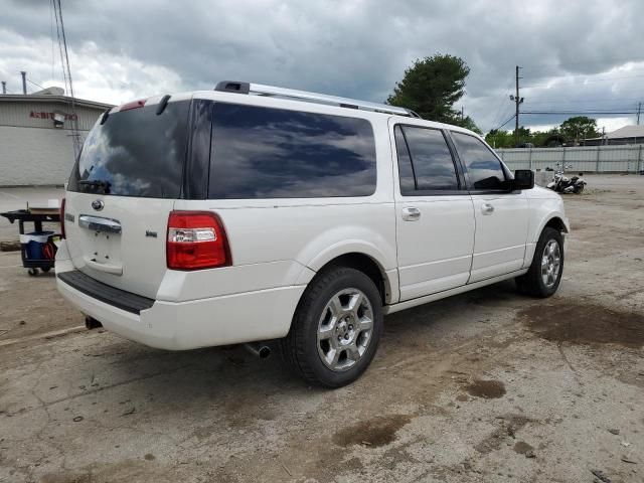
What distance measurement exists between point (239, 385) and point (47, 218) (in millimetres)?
4566

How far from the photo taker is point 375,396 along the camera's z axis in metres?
3.24

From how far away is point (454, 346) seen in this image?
414 centimetres

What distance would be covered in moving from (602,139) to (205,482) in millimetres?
85180

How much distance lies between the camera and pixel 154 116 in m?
2.92

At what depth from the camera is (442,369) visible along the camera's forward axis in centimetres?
367

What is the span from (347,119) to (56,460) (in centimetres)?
267

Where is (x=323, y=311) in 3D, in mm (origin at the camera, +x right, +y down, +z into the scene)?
(10, 441, 3127)

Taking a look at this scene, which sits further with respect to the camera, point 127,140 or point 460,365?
point 460,365

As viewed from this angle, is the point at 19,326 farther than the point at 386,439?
Yes

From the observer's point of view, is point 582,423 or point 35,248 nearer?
point 582,423

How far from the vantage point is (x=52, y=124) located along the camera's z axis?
2288cm

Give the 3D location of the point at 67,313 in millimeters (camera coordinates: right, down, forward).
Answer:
(-2627, 744, 5125)

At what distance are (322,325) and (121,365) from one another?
1695mm

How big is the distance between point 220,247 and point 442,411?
1.69 m

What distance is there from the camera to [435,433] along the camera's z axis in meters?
2.81

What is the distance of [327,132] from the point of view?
10.8 ft

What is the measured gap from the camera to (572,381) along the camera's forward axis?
344 centimetres

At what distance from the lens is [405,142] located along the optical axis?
381cm

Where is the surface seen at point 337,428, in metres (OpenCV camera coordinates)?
(0.09, 1.08, 2.88)

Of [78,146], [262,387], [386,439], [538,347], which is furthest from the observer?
[78,146]

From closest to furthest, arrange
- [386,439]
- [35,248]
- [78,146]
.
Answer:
[386,439], [35,248], [78,146]

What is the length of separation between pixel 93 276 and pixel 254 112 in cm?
154
